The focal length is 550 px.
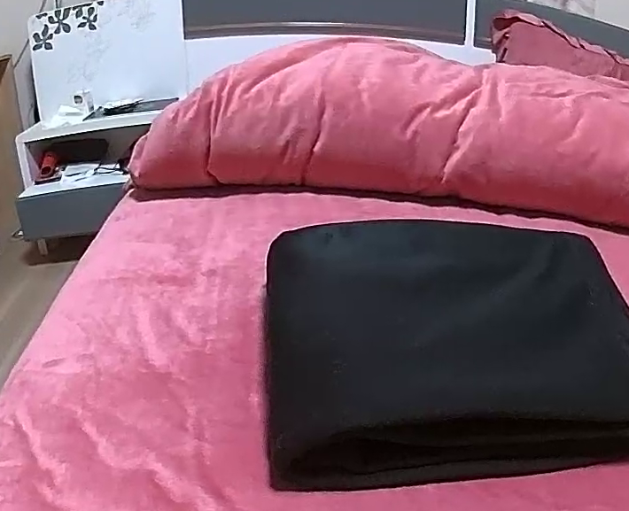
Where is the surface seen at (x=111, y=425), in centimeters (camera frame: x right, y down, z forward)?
(-14.4, 11.5, 35.1)

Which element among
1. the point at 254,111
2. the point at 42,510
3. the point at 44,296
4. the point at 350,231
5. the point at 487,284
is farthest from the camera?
the point at 44,296

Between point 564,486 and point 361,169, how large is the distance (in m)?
0.514

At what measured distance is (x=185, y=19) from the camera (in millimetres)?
1718

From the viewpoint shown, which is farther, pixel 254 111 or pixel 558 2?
pixel 558 2

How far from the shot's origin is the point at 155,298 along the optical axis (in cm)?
51.4

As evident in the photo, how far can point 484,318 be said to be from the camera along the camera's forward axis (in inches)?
13.96

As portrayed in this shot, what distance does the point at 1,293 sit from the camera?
5.078 ft

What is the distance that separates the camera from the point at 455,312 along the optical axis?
14.14 inches

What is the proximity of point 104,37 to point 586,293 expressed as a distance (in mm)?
1804

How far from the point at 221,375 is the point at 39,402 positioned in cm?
15.0

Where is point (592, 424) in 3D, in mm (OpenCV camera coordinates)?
(176, 94, 297)

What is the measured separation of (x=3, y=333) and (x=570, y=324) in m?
1.434

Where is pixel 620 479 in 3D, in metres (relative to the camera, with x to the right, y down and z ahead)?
(0.214, 0.136, 0.307)

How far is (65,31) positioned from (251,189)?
4.556ft

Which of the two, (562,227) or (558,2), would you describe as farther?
(558,2)

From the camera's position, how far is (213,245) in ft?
2.030

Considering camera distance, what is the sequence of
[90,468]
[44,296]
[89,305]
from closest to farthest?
[90,468] < [89,305] < [44,296]

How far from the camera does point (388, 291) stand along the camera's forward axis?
0.375 metres

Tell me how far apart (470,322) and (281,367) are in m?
0.129

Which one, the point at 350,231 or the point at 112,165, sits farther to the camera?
the point at 112,165

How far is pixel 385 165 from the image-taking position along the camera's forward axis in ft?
2.386

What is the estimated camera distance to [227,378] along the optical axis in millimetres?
394
